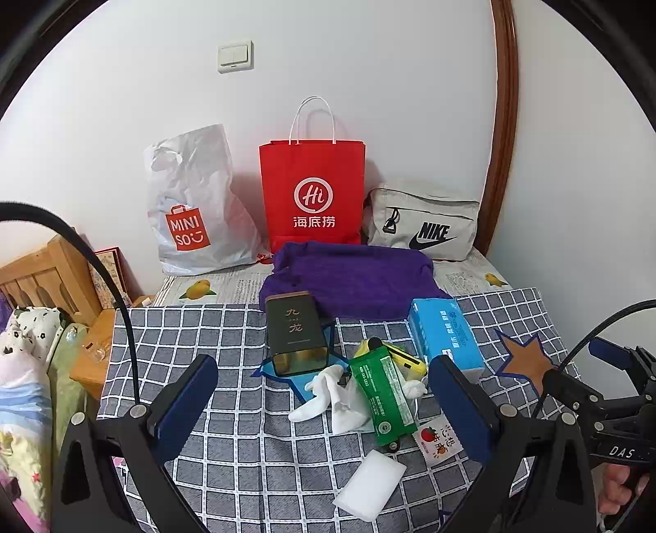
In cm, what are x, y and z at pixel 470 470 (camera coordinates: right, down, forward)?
(19.3, 24.3, 22.1)

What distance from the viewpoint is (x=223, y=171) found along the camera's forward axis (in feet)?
1.416

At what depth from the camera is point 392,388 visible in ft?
0.976

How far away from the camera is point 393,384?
0.300 m

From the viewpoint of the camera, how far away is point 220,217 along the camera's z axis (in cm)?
46.0

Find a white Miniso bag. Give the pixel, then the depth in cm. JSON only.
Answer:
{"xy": [193, 208], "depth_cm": 43.0}

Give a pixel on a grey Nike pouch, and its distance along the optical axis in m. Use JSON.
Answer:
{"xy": [427, 221], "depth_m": 0.583}

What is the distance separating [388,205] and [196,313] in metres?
0.496

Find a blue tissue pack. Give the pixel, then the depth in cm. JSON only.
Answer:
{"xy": [447, 332], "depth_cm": 35.5}

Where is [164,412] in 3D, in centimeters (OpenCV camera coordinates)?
(-5.2, 4.2, 6.2)

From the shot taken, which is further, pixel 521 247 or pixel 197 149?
pixel 521 247

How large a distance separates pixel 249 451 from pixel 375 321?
307mm

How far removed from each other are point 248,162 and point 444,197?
0.529 meters

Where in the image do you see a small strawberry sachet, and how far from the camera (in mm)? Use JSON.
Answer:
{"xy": [437, 441], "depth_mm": 268}

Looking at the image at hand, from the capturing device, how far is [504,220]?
68.8 centimetres

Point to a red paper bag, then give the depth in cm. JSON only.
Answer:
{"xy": [314, 196], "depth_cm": 53.8}

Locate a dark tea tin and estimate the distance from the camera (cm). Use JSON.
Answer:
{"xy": [293, 332], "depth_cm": 35.1}

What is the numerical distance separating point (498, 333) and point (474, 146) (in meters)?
0.591

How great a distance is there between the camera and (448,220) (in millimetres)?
590

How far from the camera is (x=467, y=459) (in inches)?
9.29

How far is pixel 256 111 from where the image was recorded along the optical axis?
19.90 inches

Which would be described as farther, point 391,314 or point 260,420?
point 391,314

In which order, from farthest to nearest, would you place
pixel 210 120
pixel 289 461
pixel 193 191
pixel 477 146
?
pixel 477 146 → pixel 210 120 → pixel 193 191 → pixel 289 461
